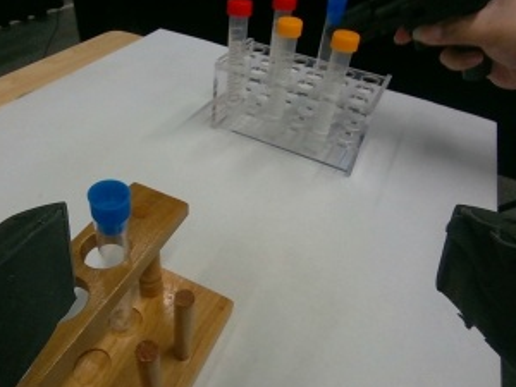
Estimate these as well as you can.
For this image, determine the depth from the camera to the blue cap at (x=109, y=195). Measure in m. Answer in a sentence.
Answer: It's roughly 0.145 m from the lens.
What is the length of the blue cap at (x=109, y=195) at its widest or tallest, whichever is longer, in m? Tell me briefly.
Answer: 0.022 m.
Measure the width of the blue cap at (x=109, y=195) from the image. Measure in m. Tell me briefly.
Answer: Maybe 0.015 m.
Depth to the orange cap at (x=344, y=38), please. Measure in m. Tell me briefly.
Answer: Roughly 0.295 m from the viewpoint.
